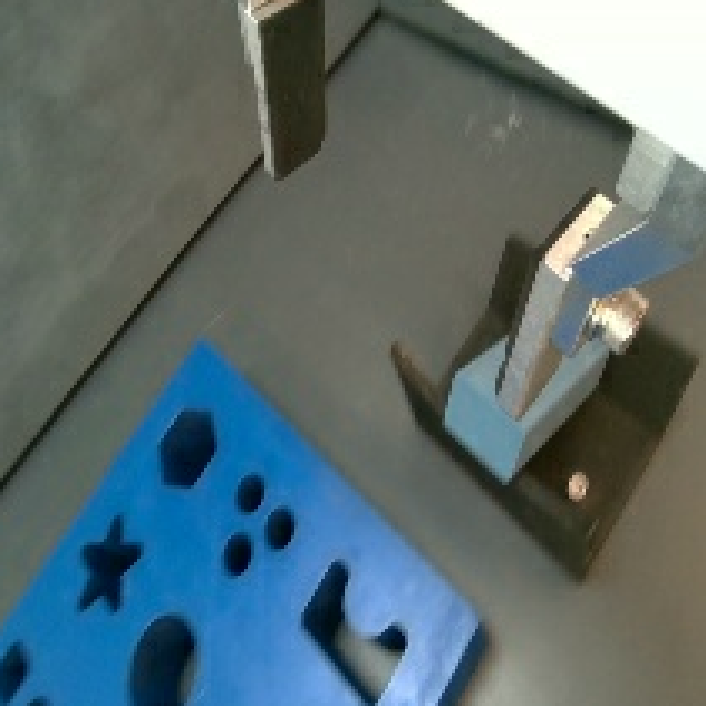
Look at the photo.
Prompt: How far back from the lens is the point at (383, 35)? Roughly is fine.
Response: 20 inches

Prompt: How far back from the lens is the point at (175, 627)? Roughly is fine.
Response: 12 inches

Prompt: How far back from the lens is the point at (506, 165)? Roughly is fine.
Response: 16 inches

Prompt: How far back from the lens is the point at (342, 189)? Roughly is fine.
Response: 18 inches

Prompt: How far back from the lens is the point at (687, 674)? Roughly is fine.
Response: 10 inches

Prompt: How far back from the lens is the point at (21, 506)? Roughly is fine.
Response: 17 inches

